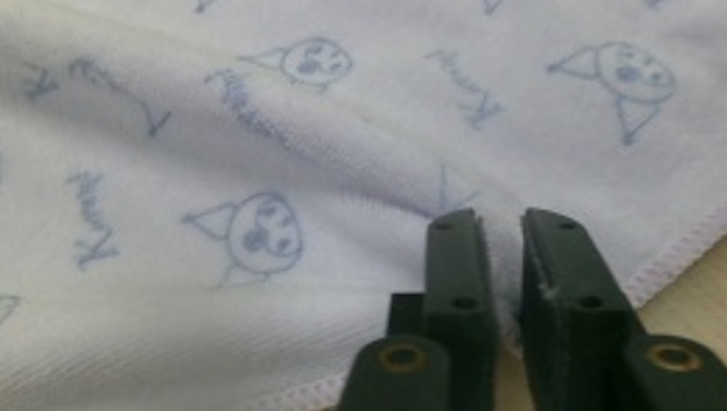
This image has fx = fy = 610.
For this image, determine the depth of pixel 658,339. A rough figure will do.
3 inches.
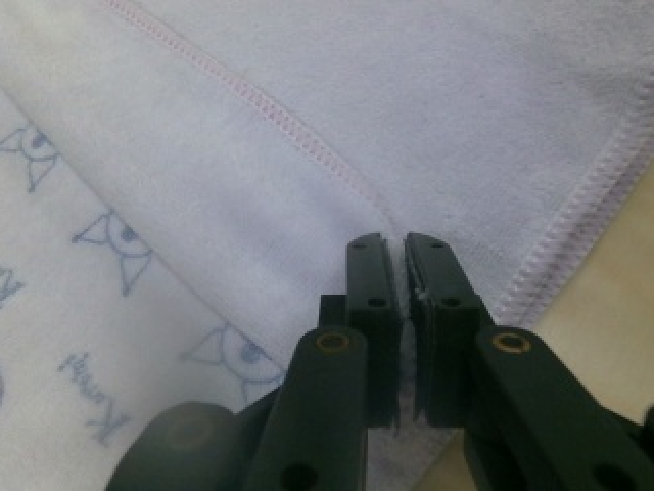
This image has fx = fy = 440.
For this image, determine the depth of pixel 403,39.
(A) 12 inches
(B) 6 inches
B
